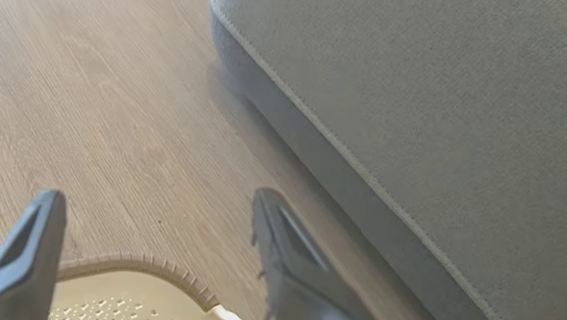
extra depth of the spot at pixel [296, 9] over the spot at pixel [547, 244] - 7.7 cm
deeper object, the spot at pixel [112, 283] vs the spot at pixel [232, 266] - the spot at pixel [232, 266]
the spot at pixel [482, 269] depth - 45.1 cm
